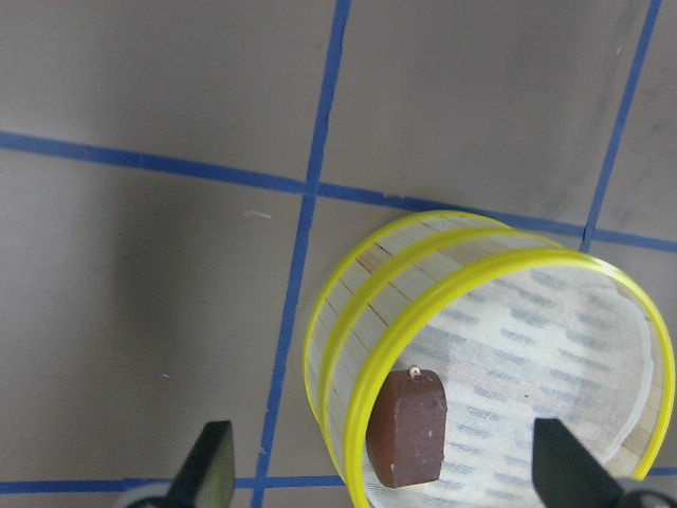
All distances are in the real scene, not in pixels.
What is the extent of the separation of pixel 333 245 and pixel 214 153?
104 millimetres

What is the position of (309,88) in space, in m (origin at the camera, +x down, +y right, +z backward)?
(-0.109, -0.022, -0.325)

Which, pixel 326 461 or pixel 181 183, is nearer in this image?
pixel 181 183

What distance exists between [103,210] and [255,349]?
0.466ft

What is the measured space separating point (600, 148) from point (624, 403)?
7.83 inches

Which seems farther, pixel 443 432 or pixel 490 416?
pixel 490 416

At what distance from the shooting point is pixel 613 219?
0.419 meters

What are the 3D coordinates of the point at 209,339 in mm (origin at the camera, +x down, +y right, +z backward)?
(62, -96, -352)

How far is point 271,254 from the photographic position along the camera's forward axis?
0.347 m

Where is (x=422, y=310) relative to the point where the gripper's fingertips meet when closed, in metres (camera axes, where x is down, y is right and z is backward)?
(-0.029, 0.029, -0.090)

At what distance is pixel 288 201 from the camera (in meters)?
0.341

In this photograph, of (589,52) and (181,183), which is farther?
(589,52)

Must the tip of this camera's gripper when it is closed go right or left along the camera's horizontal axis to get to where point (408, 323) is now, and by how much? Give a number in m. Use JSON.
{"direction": "right", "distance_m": 0.022}

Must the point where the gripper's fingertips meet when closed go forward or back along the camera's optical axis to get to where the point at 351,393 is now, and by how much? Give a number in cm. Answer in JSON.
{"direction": "forward", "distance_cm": 10.7}

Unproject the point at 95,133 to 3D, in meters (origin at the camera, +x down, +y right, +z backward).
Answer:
(-0.073, -0.151, -0.299)

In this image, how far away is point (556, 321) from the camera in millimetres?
320

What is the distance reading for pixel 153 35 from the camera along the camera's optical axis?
0.293m

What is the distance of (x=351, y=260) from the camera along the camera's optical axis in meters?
0.351

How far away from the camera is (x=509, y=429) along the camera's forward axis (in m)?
0.332

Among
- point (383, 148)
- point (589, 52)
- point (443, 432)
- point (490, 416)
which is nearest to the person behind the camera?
point (443, 432)

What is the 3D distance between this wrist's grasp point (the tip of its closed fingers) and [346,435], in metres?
0.114

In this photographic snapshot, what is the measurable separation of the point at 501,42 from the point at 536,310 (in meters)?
0.192

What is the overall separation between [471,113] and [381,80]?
0.074 metres

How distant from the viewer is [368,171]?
351 mm

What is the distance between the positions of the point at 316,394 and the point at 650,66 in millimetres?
365

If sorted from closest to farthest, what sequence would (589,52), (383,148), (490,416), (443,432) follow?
(443,432) < (490,416) < (383,148) < (589,52)

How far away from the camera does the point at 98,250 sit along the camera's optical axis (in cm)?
31.7
